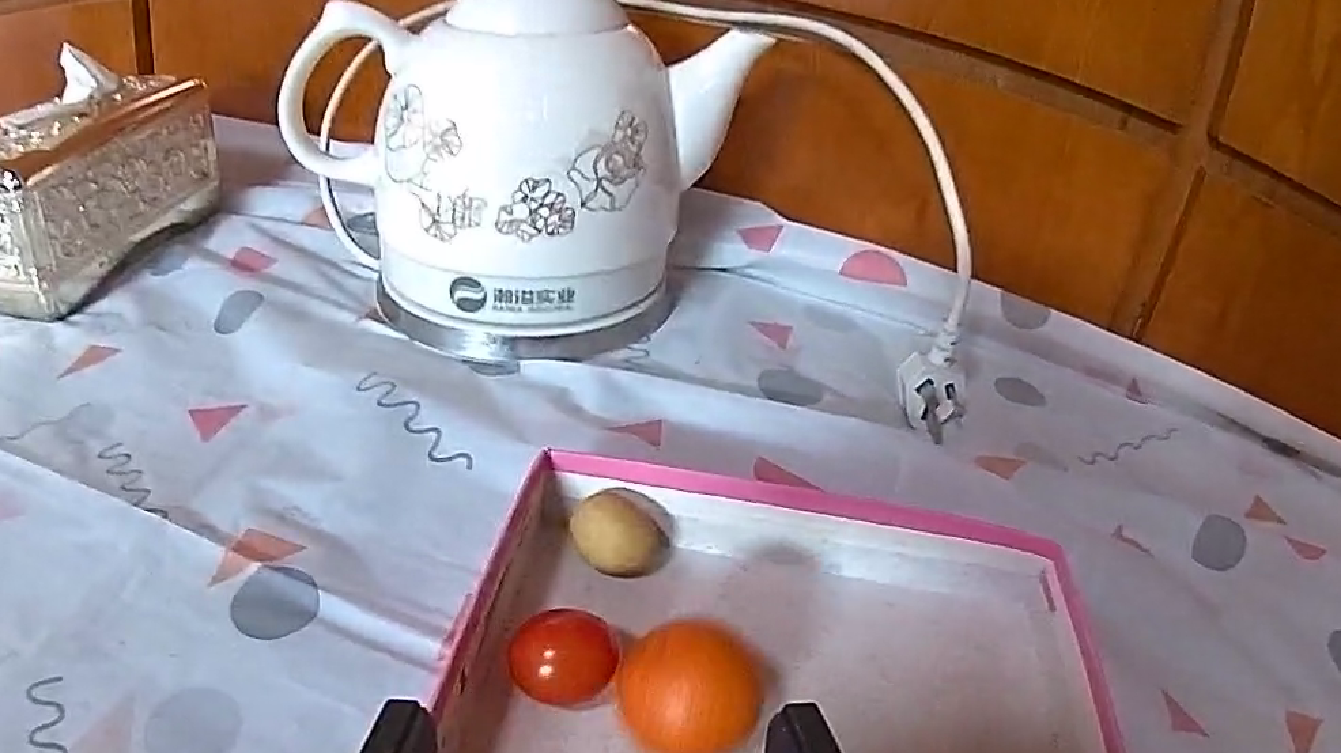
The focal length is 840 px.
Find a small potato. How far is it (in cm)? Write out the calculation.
Position in the image: (615, 529)
Endpoints: (570, 532), (664, 532)
Span in the image = 664 - 570 = 94 px
True span ≈ 3.0 cm
Depth = focal length * true span / span in the image = 840 * 3.0 / 94 = 26.8 cm
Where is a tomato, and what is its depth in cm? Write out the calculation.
Position in the image: (562, 658)
Endpoints: (509, 657), (618, 657)
Span in the image = 618 - 509 = 109 px
True span ≈ 2.9 cm
Depth = focal length * true span / span in the image = 840 * 2.9 / 109 = 22.3 cm
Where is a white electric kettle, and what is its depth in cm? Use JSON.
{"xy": [532, 162], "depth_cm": 32.0}
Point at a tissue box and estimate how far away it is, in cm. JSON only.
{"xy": [41, 204], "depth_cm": 35.1}
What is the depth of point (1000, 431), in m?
0.37
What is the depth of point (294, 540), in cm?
27.5
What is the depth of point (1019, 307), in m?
0.41
